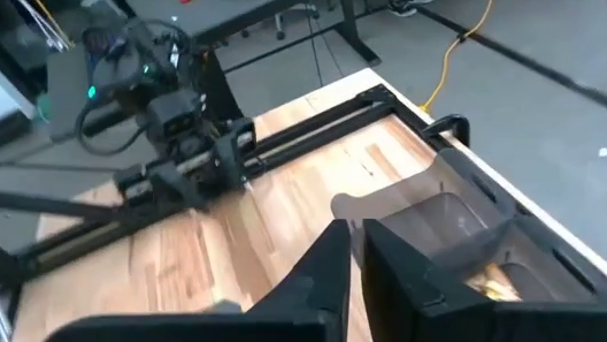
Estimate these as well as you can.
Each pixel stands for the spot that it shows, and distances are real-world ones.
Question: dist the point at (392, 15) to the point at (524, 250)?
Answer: 2.97 metres

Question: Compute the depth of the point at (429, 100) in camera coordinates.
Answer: 2.10 metres

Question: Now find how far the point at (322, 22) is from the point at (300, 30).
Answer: 0.20 metres

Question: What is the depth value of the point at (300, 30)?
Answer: 3.11 metres

